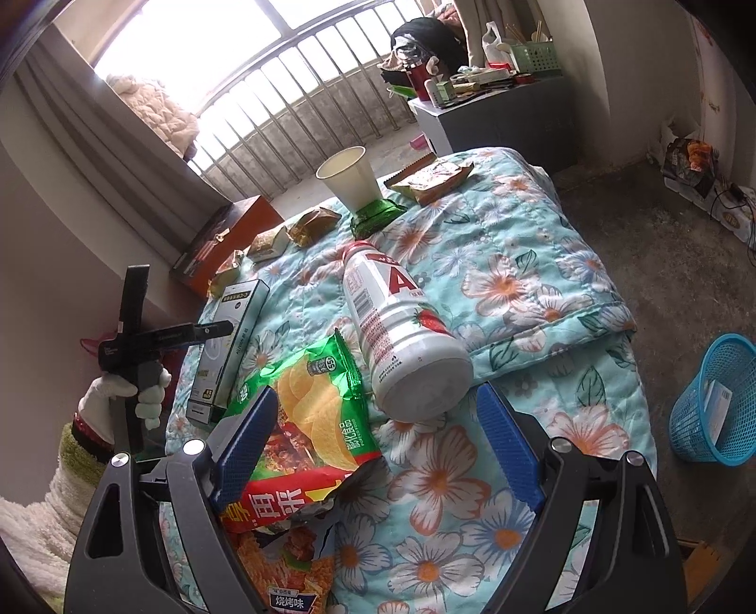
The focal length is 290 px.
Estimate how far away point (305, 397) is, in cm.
23.4
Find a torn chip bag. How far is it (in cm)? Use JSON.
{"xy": [321, 438], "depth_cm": 20.4}
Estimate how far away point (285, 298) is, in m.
0.364
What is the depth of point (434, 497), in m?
0.170
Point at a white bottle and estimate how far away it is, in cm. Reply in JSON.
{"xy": [421, 370], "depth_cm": 15.7}
